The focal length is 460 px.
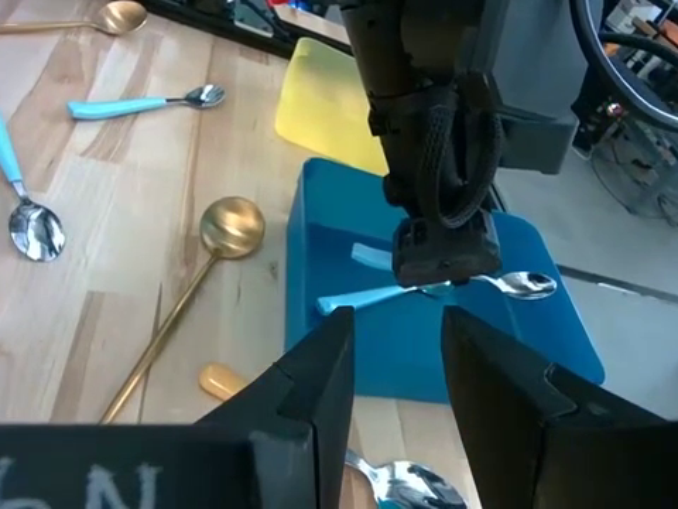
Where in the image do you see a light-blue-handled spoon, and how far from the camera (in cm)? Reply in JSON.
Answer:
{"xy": [526, 286], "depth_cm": 36.5}

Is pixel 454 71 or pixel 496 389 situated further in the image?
pixel 454 71

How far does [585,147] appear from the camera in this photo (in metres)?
3.304

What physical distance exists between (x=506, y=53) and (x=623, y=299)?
8.094ft

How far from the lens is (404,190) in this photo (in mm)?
276

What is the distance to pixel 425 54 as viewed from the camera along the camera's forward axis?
19.7cm

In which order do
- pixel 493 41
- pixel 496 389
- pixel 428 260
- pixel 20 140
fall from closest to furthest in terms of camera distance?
1. pixel 496 389
2. pixel 493 41
3. pixel 428 260
4. pixel 20 140

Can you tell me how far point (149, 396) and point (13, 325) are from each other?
0.291ft

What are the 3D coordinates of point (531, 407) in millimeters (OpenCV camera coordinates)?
(27, 22, 64)

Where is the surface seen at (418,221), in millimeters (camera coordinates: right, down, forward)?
(44, -18, 248)

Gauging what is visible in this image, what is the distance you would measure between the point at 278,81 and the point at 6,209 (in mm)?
353

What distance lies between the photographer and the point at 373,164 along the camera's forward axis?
512mm

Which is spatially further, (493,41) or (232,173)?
(232,173)

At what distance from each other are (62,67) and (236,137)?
0.553 feet

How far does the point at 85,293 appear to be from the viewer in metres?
0.309

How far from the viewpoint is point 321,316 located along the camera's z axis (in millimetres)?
369

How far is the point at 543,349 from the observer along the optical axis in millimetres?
414

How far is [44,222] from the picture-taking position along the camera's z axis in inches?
12.73
